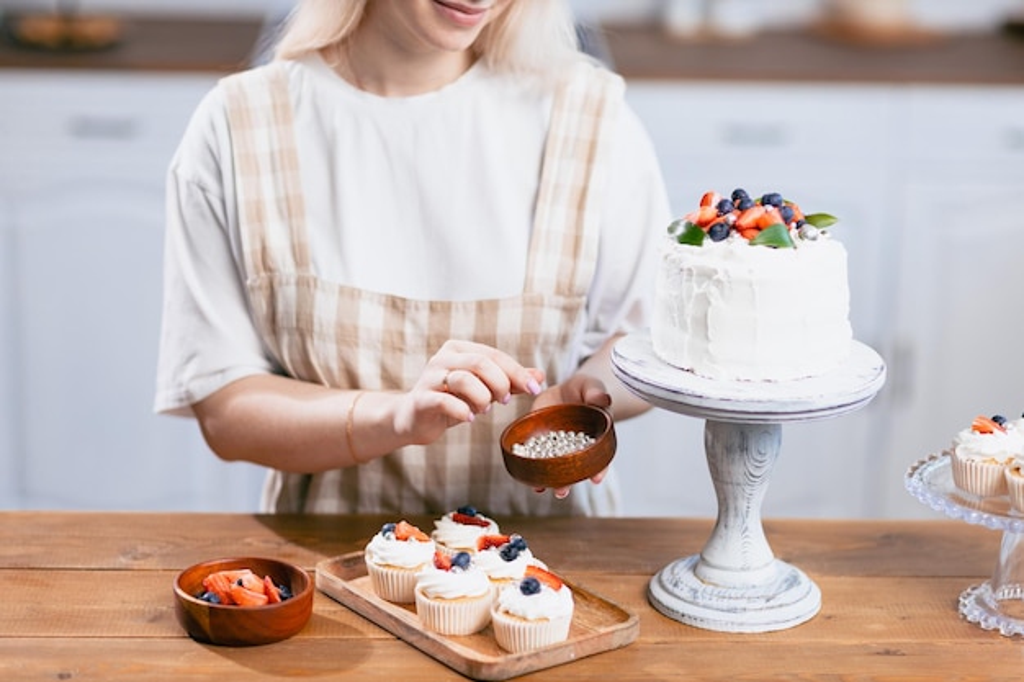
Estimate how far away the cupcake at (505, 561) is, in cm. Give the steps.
Endpoints: (481, 536), (518, 581)
True span ≈ 5.1 cm
Span in the image = sqrt((518 - 481)^2 + (581 - 536)^2) = 58 px
Focal length ≈ 2620 px
Depth = focal length * true span / span in the image = 2620 * 5.1 / 58 = 230.4 cm
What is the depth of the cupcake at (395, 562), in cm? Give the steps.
Endpoints: (413, 525), (381, 598)
True span ≈ 7.0 cm
Span in the image = sqrt((413 - 381)^2 + (598 - 525)^2) = 80 px
Depth = focal length * true span / span in the image = 2620 * 7.0 / 80 = 229.2 cm
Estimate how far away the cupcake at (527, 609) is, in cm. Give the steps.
Endpoints: (532, 565), (532, 651)
True span ≈ 7.3 cm
Span in the image = 651 - 565 = 86 px
Depth = focal length * true span / span in the image = 2620 * 7.3 / 86 = 222.4 cm
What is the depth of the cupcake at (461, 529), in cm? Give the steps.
Endpoints: (431, 531), (500, 531)
True span ≈ 6.2 cm
Span in the image = 500 - 431 = 69 px
Depth = focal length * true span / span in the image = 2620 * 6.2 / 69 = 235.4 cm
